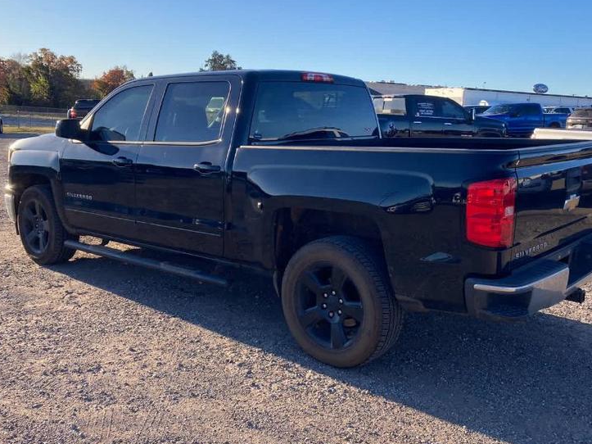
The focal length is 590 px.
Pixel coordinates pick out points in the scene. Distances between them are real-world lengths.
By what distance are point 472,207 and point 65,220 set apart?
428cm

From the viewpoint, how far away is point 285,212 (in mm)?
4118

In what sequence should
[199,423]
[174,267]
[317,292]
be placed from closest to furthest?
[199,423]
[317,292]
[174,267]

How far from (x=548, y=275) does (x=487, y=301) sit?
0.40m

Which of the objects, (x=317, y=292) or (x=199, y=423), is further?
(x=317, y=292)

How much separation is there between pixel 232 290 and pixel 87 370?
1.86 meters

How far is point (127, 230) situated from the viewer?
17.3 ft

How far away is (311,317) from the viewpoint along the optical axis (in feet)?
13.0

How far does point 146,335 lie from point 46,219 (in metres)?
2.45

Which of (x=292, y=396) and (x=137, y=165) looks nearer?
(x=292, y=396)

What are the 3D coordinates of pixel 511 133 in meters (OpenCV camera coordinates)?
(8.73, -3.60, 23.46)

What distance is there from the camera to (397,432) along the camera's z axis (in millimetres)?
3137

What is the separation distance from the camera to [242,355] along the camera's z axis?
4085 mm

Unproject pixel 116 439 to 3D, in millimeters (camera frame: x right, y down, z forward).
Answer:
(-926, 1124, 3083)

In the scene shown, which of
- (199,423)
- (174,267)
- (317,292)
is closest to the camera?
(199,423)

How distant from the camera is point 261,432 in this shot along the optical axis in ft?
10.3

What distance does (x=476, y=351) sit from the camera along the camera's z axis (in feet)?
13.6

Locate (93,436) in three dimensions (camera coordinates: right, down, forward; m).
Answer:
(-1.06, 1.12, 3.12)

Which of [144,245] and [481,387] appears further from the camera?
[144,245]

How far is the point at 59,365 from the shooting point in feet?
12.9

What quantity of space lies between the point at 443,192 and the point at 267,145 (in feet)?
5.01

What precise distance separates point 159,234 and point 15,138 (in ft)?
86.6

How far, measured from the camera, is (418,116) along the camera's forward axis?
1622 centimetres
